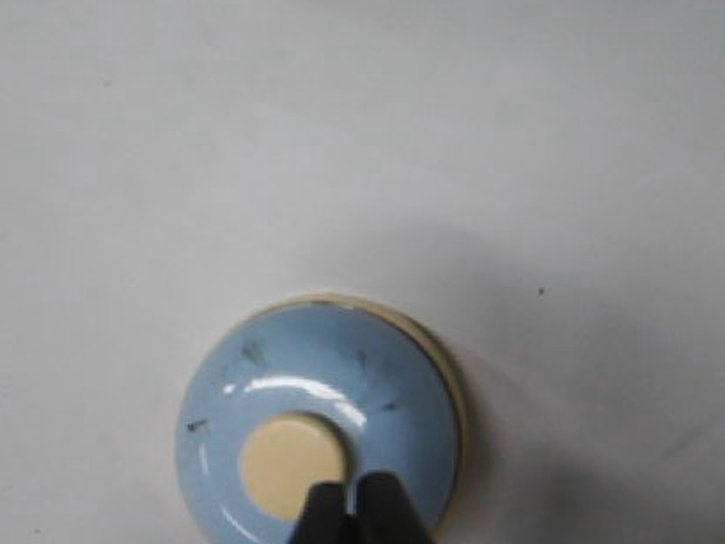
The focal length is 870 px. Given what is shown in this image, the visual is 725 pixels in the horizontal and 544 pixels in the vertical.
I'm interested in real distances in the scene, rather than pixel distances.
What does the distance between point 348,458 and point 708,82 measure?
4.58 inches

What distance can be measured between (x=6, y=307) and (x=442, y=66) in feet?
0.393

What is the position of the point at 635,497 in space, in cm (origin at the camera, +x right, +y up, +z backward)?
(6.2, -5.1, -19.7)

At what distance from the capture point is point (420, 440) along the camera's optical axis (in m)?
0.173

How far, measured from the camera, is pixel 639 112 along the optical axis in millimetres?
201

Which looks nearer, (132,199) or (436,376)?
(436,376)

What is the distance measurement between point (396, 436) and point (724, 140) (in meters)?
0.100

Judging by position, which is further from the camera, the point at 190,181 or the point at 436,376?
the point at 190,181

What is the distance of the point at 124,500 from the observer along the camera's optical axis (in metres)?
0.208

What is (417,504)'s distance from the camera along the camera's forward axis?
0.569ft

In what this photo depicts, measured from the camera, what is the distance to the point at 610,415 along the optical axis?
7.82 inches

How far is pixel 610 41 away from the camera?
202 mm

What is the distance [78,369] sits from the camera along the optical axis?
0.690 ft

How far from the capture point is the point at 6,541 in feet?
0.691

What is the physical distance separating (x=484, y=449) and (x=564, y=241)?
2.01 inches

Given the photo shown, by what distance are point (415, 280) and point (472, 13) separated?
0.063m

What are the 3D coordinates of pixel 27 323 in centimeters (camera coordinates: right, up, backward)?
(-8.2, -1.3, -21.2)

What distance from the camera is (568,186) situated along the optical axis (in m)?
0.201

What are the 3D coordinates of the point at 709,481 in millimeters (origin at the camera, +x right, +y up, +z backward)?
(78, -47, -196)

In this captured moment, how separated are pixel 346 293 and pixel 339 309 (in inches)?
1.00

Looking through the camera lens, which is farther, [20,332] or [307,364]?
[20,332]
